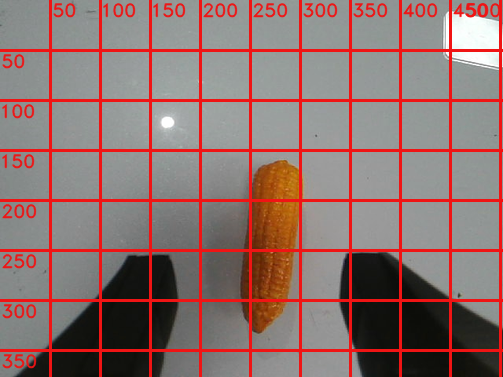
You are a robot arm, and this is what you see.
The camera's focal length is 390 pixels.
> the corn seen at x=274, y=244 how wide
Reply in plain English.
Roughly 39 mm.
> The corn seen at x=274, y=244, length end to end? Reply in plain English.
It's 137 mm long.
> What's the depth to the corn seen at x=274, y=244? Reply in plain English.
Estimated at 296 mm.
